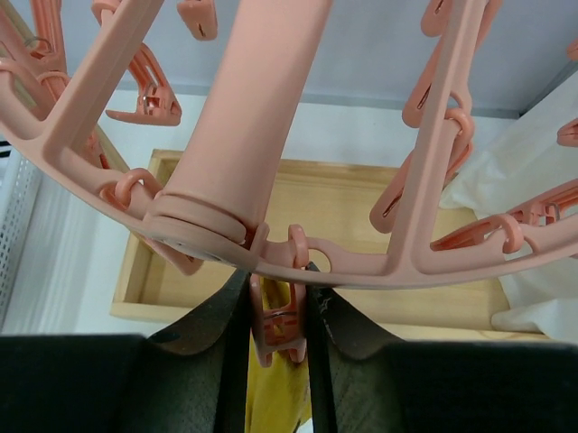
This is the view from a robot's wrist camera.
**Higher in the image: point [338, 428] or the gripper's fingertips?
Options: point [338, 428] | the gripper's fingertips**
the gripper's fingertips

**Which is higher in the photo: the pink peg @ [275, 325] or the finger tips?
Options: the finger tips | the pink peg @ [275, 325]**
the finger tips

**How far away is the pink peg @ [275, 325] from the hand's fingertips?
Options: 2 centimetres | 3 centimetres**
3 centimetres

